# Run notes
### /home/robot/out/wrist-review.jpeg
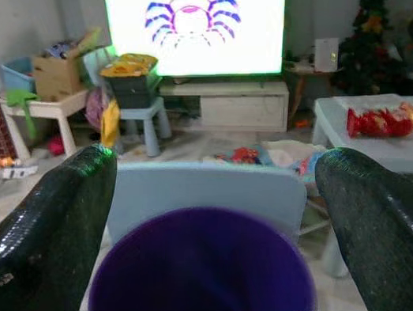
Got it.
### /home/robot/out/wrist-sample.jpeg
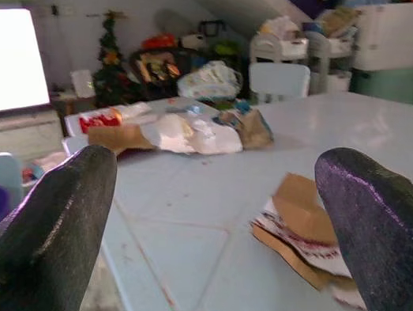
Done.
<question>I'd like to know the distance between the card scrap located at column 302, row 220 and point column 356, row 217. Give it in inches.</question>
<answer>10.7</answer>
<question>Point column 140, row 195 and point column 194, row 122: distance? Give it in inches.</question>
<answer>7.7</answer>
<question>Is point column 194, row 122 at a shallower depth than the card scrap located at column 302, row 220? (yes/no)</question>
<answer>No</answer>
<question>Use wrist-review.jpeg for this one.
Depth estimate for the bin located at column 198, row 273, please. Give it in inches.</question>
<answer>23.0</answer>
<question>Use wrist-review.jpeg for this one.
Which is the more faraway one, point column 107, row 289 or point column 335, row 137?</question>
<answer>point column 335, row 137</answer>
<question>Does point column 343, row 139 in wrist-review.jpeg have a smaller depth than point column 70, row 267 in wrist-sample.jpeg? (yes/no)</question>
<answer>No</answer>
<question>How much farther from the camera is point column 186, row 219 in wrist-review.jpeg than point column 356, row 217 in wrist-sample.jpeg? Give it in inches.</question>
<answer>17.9</answer>
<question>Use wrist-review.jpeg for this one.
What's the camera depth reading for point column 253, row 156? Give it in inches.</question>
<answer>59.6</answer>
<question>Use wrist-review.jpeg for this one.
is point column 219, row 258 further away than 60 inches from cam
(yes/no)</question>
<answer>No</answer>
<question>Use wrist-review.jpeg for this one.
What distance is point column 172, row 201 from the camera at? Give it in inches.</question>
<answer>23.1</answer>
